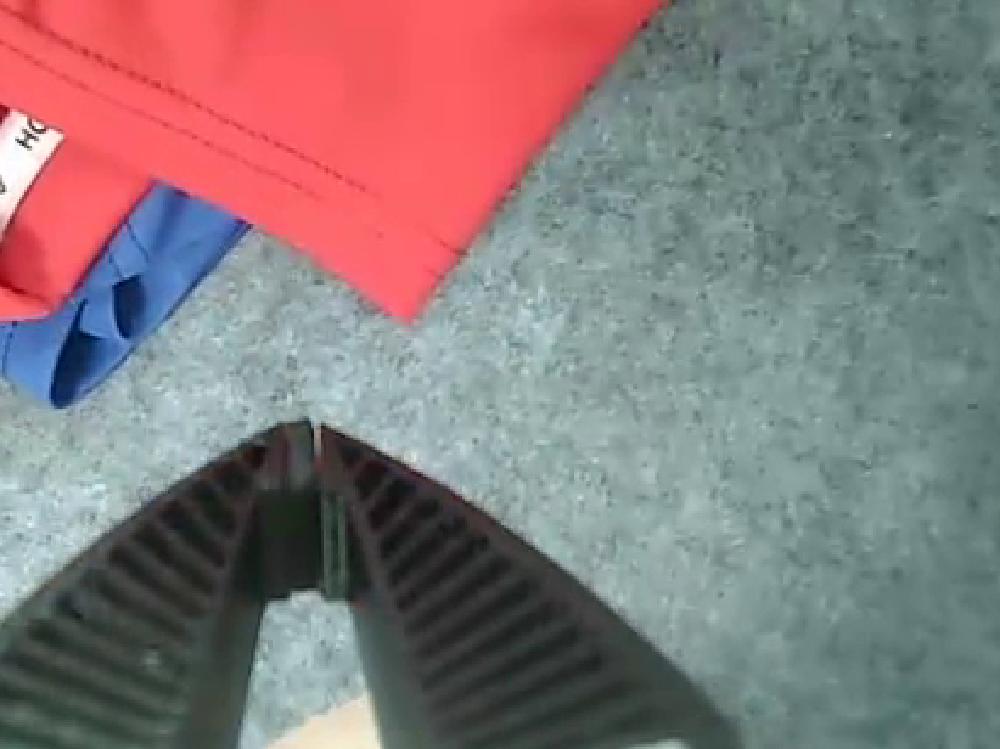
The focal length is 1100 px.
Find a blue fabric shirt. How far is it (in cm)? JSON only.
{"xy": [171, 244], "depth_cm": 20.8}
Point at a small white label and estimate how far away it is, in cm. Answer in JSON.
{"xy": [25, 142], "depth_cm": 19.3}
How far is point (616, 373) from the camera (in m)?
0.218
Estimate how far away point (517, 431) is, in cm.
22.2
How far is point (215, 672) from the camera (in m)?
0.094
